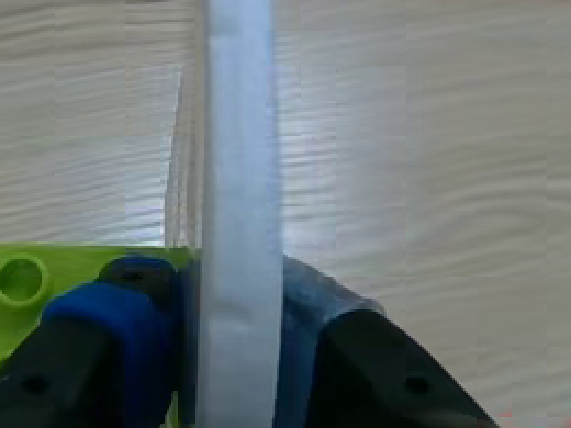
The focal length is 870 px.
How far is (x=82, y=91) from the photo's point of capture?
269 mm

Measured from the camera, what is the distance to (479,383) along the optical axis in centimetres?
25.4

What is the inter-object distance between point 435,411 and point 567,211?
19.5 cm

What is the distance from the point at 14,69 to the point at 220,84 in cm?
16.9

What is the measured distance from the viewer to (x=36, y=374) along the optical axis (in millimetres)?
113

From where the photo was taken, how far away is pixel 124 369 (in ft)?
0.426

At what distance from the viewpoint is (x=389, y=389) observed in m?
0.117

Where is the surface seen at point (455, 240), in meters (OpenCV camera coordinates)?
(0.051, 0.008, 0.277)

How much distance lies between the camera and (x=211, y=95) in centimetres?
11.8

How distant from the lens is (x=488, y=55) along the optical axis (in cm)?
32.1

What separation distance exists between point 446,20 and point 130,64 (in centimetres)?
11.8

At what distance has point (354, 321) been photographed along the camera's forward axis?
13.4cm

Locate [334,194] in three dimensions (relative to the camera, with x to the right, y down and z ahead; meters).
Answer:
(0.014, -0.006, 0.274)

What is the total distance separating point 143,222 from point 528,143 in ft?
0.440

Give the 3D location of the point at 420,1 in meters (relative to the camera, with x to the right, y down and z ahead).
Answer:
(0.047, -0.076, 0.328)

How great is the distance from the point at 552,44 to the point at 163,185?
0.158m

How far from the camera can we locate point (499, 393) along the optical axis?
253mm

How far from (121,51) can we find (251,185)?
0.181m
